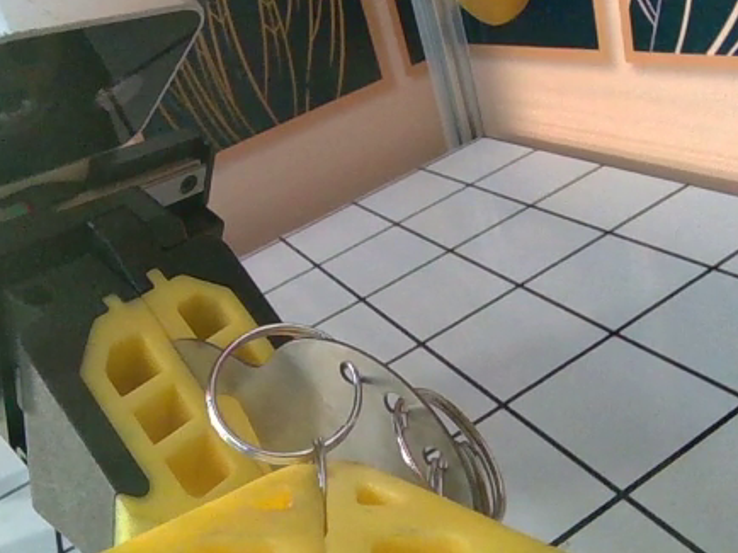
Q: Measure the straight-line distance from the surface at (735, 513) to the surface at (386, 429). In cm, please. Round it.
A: Roughly 32 cm.
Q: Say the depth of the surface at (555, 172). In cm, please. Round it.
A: 73 cm.
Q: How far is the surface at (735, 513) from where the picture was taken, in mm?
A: 352 mm or so.
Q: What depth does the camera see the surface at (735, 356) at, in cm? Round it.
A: That's 44 cm.
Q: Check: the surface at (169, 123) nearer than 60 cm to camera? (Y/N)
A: N
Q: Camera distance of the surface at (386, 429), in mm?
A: Roughly 103 mm.
